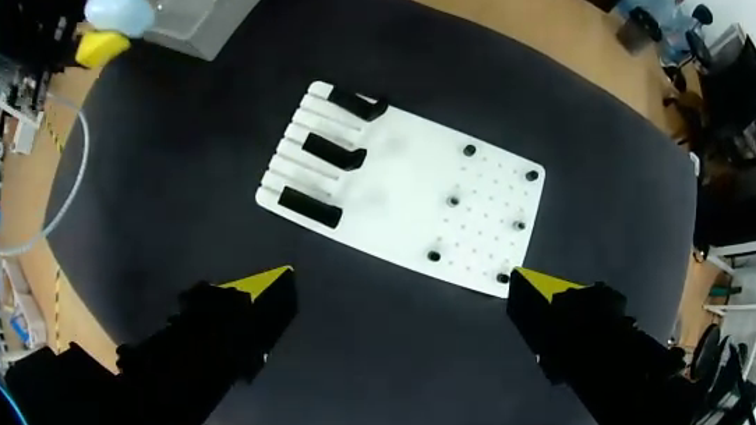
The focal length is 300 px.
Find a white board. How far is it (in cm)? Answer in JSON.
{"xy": [448, 213], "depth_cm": 30.6}
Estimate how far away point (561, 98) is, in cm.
36.9
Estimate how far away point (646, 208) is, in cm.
34.4
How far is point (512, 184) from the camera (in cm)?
32.2
